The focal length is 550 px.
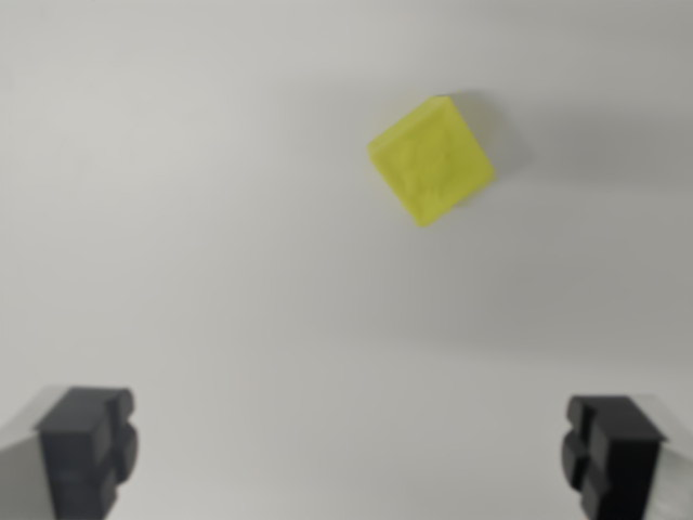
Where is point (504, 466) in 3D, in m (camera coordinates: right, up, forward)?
(0.116, -0.160, 0.432)

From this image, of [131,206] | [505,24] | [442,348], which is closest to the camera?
[505,24]

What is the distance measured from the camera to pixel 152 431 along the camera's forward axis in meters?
0.415

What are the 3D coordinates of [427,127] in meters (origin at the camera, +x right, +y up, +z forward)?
(0.040, 0.075, 0.307)

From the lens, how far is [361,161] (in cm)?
36.2

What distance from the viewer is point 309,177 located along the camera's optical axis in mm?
364

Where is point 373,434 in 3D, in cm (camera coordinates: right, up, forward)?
(1.3, -13.3, 42.1)

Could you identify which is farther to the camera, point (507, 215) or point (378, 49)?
point (507, 215)

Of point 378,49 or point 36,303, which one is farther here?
point 36,303

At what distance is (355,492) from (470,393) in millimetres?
122

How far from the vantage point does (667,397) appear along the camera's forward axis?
416 mm

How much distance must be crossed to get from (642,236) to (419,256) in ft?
0.504

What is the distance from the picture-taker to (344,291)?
38.8cm

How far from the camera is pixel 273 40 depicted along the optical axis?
0.339 m

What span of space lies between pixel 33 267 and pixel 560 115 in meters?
0.366

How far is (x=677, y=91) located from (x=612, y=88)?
0.042m

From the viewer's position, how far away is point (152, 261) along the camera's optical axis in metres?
0.378

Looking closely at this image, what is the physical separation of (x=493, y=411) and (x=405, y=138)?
226mm

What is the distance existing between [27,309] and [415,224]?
27.6cm

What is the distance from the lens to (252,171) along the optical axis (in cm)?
36.2

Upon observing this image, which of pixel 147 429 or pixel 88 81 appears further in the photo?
pixel 147 429

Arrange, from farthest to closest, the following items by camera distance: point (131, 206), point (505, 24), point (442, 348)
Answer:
point (442, 348)
point (131, 206)
point (505, 24)

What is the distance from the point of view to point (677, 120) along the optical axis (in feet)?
1.172
